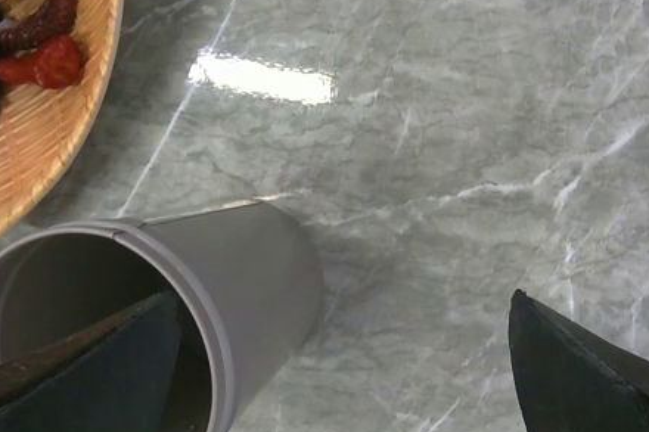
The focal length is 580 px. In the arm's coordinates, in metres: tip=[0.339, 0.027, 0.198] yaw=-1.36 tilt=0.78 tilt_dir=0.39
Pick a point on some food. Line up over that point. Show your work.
Food: at (52, 21)
Going straight down, the gripper lands at: (409, 231)
Offset right in the image ≈ -0.201 m
Offset up in the image ≈ 0.119 m
Image right, in the arm's axes = (cos(yaw), sin(yaw)) = (cos(-1.36), sin(-1.36)) = (0.209, -0.978)
Image up, in the arm's axes = (-sin(yaw), cos(yaw)) = (0.978, 0.209)
Move = offset right × image right + offset up × image up = -0.201 × (0.209, -0.978) + 0.119 × (0.978, 0.209) = (0.074, 0.221) m
New position = tip + move = (0.339, 0.027) + (0.074, 0.221) = (0.413, 0.248) m
Distance to move = √(0.074² + 0.221²) = 0.233 m
Lined up already (within 0.02 m)? 0.233 ≥ 0.02, so no
